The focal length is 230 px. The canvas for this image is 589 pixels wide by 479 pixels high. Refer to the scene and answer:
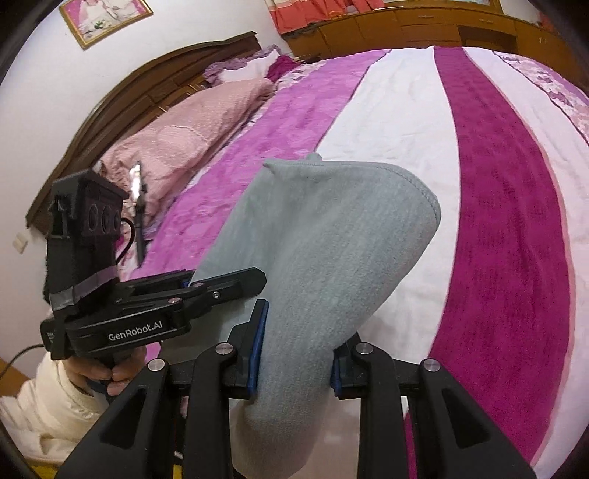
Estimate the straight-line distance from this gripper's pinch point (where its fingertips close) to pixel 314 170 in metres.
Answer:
0.090

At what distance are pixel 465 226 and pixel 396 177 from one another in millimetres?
187

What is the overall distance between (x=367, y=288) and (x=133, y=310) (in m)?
0.111

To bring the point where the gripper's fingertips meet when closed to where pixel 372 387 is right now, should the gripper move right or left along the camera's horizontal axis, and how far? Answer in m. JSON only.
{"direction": "right", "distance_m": 0.024}

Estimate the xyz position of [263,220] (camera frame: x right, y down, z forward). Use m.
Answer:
(-0.024, -0.021, 0.173)

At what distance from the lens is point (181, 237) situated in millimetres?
479

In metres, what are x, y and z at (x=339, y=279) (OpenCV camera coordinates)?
(0.019, 0.014, 0.093)

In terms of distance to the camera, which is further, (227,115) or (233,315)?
(227,115)

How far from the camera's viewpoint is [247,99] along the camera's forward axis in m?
0.764

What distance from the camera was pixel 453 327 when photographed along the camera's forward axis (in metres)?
0.162

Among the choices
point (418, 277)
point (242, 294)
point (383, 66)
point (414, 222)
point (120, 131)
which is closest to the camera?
point (414, 222)

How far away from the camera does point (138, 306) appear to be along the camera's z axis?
94mm

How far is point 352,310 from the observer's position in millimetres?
88

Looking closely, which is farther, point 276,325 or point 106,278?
point 106,278

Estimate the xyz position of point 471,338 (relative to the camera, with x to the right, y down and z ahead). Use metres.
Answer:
(0.161, 0.083, 0.146)

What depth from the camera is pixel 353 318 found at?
0.088m

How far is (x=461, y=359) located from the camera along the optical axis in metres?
0.142

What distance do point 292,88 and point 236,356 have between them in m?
1.063

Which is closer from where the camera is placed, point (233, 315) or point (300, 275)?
point (300, 275)

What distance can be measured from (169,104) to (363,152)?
123.9cm

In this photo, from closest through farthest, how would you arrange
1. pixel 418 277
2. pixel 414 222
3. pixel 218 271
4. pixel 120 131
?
pixel 414 222 < pixel 218 271 < pixel 418 277 < pixel 120 131

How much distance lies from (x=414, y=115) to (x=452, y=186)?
23.1cm

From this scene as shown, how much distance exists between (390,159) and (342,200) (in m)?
0.272

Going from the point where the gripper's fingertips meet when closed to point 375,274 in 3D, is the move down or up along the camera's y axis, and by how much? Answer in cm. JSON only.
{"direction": "up", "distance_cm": 2.5}

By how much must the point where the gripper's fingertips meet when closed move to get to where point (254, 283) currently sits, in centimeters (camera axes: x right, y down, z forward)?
(-2.8, -1.3, 1.8)

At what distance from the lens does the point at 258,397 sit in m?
0.079

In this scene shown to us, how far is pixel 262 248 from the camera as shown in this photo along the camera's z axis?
166 mm
